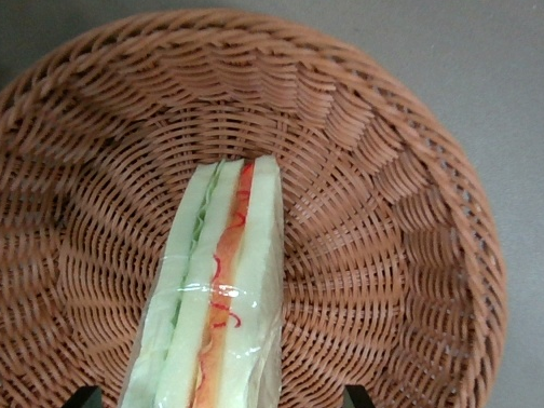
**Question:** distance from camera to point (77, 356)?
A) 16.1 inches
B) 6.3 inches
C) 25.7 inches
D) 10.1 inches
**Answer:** D)

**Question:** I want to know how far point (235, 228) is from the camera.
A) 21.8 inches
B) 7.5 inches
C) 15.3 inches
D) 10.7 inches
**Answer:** B)

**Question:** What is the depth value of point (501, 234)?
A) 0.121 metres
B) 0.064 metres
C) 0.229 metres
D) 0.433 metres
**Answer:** C)

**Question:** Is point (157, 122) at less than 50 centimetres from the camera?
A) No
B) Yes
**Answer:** B)

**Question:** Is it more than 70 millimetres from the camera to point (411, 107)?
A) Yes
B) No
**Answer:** A)

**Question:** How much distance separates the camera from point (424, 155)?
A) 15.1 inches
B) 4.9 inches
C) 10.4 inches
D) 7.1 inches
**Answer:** D)

